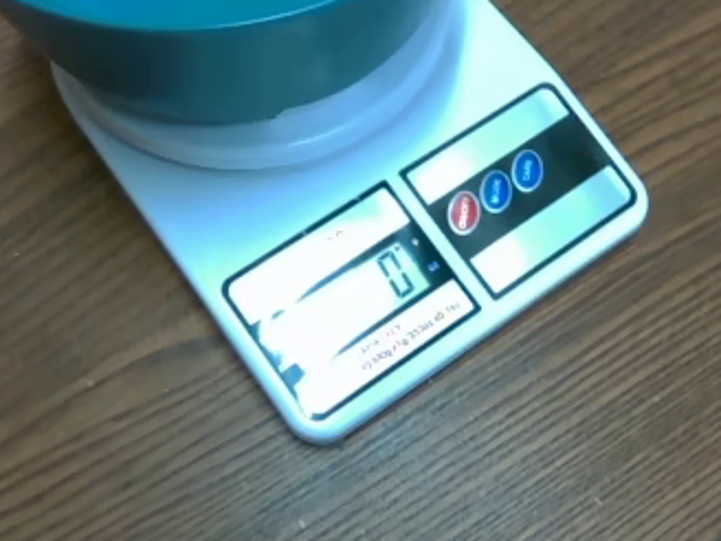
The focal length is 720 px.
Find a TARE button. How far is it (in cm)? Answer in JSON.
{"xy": [528, 168], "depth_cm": 25.2}
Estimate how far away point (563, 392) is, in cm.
24.9
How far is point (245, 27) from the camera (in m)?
0.17
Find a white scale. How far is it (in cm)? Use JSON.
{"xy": [372, 221], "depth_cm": 24.2}
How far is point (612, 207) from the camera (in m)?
0.25
